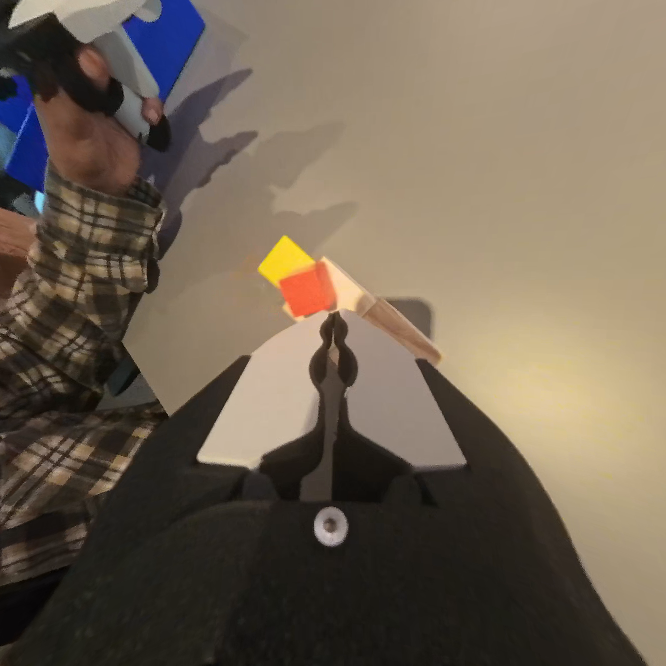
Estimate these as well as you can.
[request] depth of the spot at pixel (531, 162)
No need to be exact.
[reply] 19 centimeters.
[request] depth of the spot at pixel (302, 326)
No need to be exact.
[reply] 11 centimeters.
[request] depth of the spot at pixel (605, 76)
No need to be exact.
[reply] 17 centimeters.
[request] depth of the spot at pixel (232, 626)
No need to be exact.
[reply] 4 centimeters.
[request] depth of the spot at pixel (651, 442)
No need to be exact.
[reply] 15 centimeters.
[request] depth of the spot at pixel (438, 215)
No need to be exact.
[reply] 21 centimeters.
